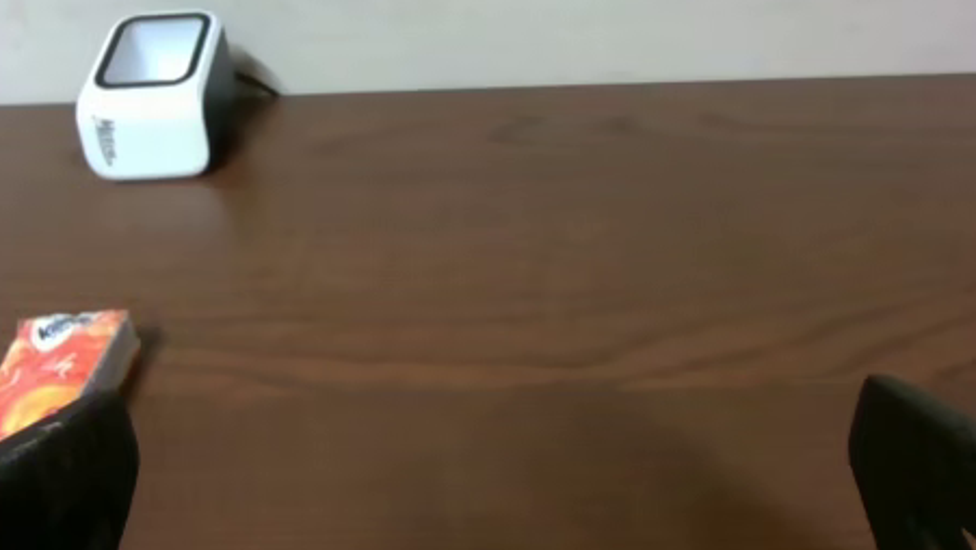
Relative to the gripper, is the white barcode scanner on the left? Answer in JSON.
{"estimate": true}
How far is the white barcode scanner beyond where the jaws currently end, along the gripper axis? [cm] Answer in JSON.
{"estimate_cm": 37.7}
